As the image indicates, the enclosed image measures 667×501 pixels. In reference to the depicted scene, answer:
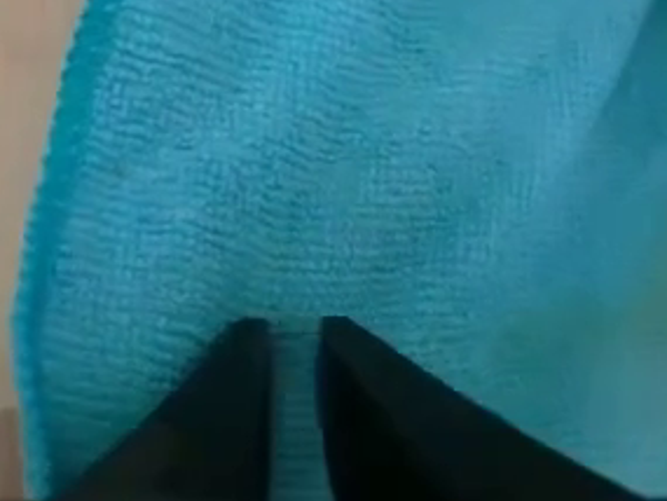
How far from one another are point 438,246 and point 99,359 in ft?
0.180

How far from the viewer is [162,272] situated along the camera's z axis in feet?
0.331

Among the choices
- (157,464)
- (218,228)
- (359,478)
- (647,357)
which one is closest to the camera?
(157,464)

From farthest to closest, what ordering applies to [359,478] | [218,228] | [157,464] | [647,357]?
1. [647,357]
2. [218,228]
3. [359,478]
4. [157,464]

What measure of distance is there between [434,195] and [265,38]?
0.036m

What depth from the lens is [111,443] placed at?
9.5 centimetres

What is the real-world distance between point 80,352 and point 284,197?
37mm

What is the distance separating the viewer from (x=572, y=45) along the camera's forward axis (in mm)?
140

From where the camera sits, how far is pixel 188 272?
103mm

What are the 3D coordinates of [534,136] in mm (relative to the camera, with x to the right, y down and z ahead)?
(33, -19, 132)

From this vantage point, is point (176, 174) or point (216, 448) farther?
point (176, 174)

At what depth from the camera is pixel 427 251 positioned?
120 millimetres

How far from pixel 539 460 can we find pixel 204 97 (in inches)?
2.61

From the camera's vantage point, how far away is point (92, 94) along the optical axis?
9.9cm

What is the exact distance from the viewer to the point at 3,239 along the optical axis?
100 mm

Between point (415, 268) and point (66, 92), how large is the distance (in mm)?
58

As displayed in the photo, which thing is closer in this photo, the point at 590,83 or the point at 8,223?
the point at 8,223

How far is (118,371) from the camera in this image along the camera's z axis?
9.6 cm

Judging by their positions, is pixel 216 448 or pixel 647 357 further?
pixel 647 357

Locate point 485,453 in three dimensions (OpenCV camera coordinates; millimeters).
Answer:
(13, 17, 69)

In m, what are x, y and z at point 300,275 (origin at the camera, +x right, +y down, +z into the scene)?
(-0.005, 0.004, 0.111)

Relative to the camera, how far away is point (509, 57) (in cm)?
13.4

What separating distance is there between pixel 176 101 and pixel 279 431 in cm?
4.8
